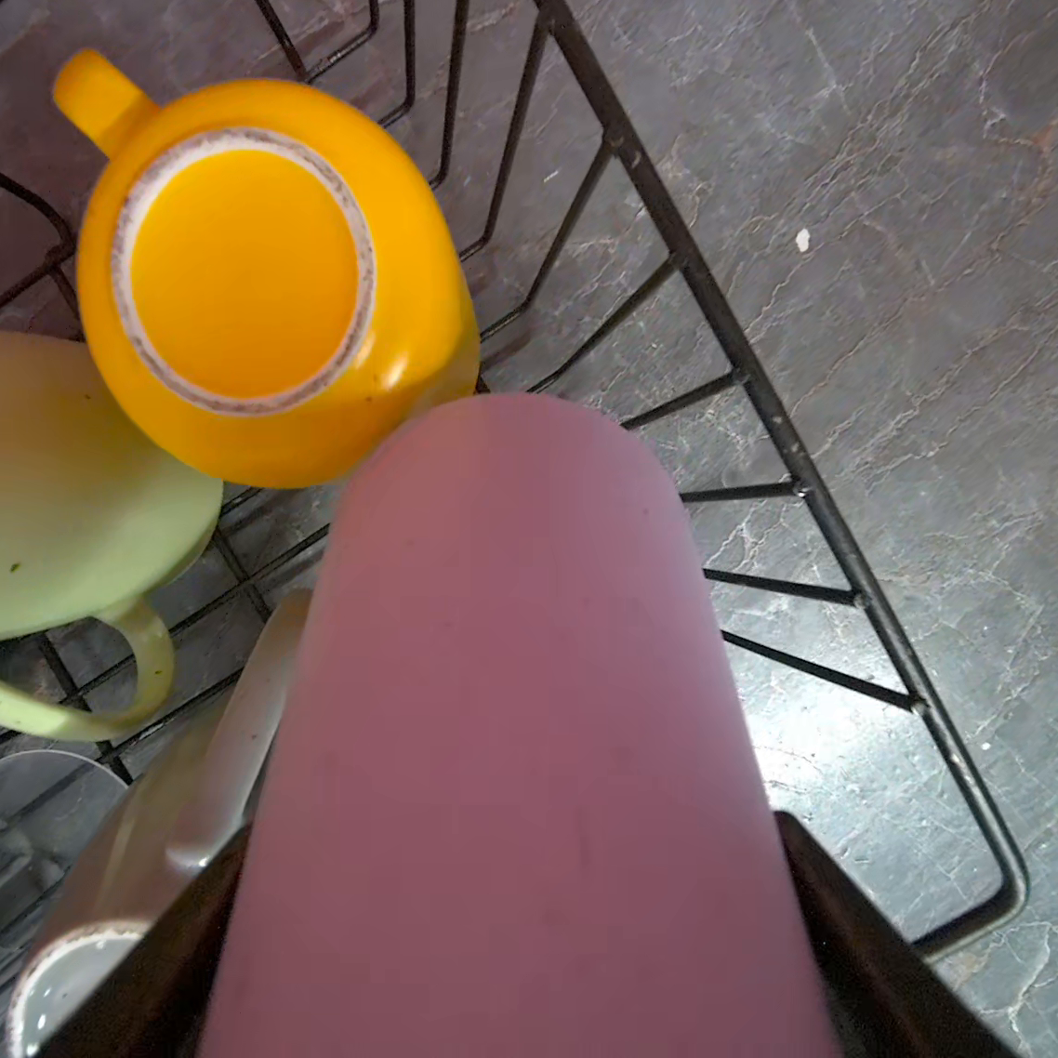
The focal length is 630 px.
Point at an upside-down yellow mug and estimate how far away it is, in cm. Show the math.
Location: (255, 269)
Opposite edges: (77, 283), (451, 239)
Size in pixels = √((451 - 77)² + (283 - 239)²) = 377 px
Physical size ≈ 7.6 cm
Depth = focal length × physical size / size in pixels = 630 × 7.6 / 377 = 12.7 cm
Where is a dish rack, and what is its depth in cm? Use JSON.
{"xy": [786, 443], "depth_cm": 12.8}
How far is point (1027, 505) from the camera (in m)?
0.245
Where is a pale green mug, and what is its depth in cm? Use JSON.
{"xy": [14, 485], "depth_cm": 14.0}
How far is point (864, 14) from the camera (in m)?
0.232
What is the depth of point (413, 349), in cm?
12.9
